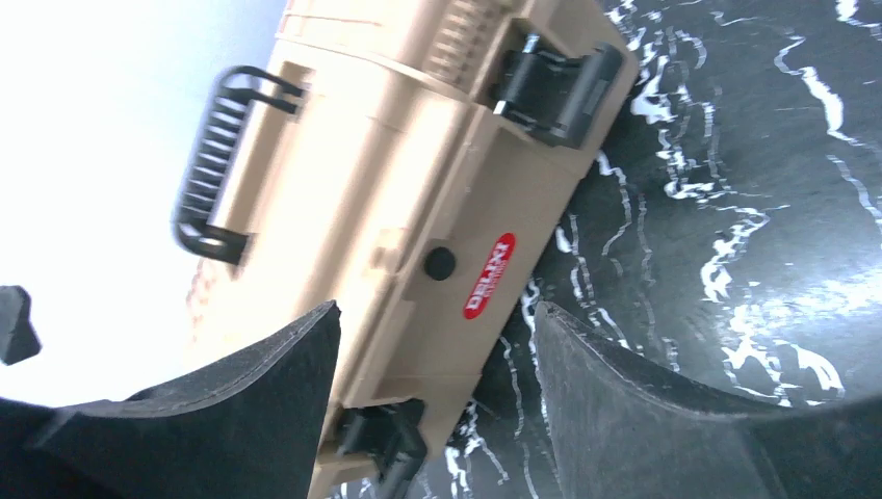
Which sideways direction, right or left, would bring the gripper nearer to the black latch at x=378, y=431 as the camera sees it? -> left
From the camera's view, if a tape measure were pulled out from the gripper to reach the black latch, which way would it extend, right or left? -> left
